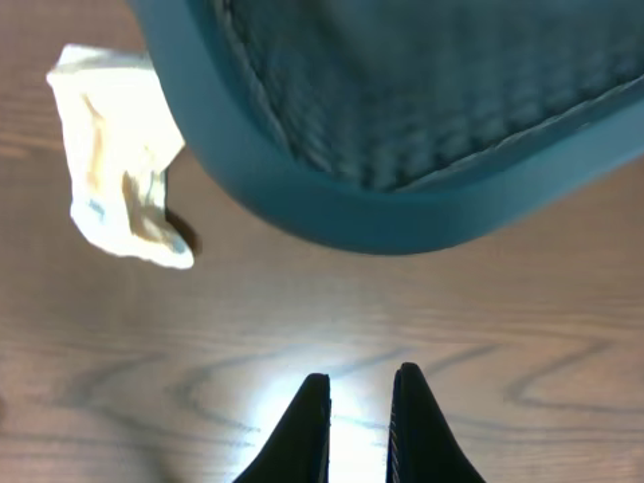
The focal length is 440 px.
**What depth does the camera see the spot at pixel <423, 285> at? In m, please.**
0.402

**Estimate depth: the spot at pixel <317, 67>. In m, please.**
0.376

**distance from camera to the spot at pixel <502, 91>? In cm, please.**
37.9

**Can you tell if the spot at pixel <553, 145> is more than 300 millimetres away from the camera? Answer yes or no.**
no

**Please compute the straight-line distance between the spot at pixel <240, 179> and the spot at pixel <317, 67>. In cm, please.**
28.5

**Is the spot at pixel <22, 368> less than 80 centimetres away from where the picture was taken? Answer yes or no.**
yes

